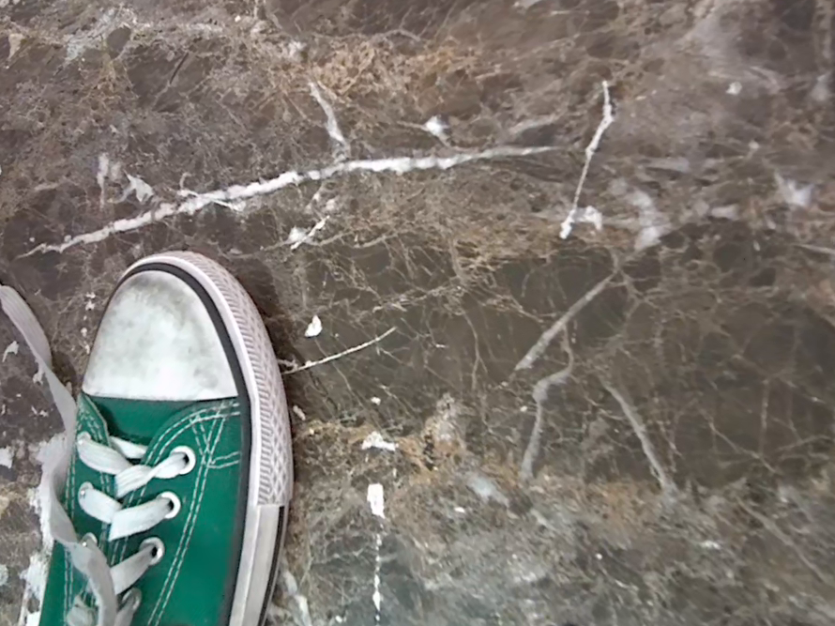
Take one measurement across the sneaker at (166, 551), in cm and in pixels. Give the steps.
Real span ≈ 8.3 cm
Edge pixels: (59, 532), (273, 571)
Span in the image = √((273 − 59)² + (571 − 532)²) = 218 px
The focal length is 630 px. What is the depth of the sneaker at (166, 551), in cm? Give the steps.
Depth = focal length × real span / span in the image = 630 × 8.3 / 218 = 24.0 cm
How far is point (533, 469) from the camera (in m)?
0.21
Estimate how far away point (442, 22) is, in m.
0.26
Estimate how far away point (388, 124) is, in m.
0.26
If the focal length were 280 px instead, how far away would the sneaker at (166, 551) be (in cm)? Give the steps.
Depth = focal length × real span / span in the image = 280 × 8.3 / 218 = 10.7 cm
